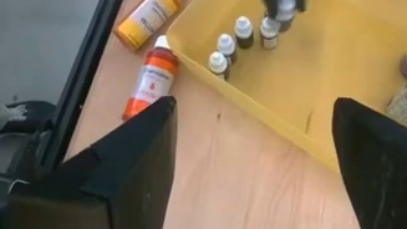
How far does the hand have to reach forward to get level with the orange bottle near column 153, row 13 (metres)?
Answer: 0.333
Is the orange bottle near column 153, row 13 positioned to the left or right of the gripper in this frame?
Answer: left
